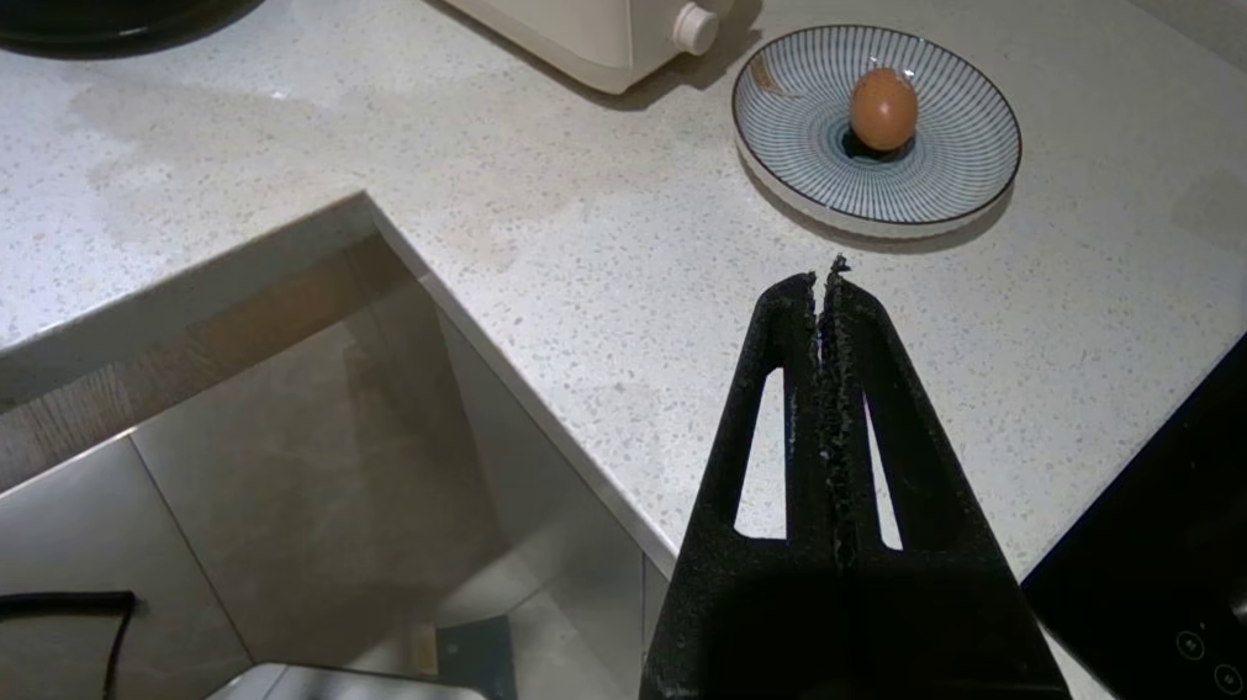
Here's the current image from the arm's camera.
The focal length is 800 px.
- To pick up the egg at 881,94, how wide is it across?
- About 40 millimeters across.
